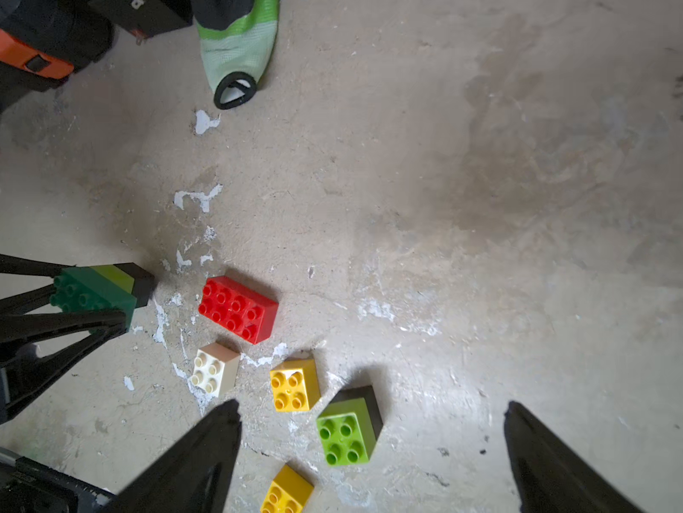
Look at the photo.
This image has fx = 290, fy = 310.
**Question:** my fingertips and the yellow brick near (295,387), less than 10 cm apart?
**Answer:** No

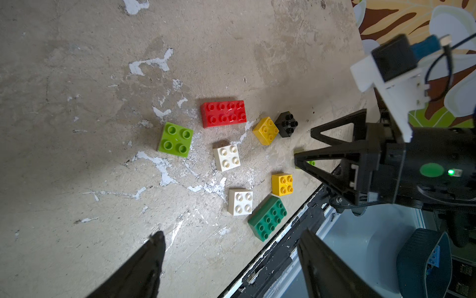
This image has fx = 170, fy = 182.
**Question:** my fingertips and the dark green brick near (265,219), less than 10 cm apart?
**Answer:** No

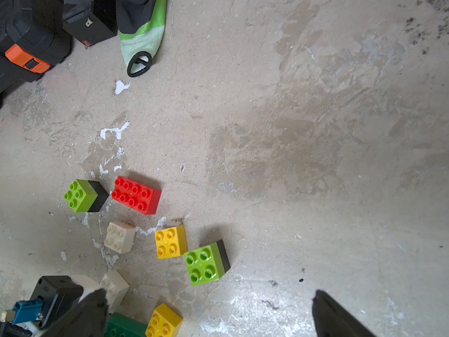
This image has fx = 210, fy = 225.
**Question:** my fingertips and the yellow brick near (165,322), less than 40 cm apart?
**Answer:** Yes

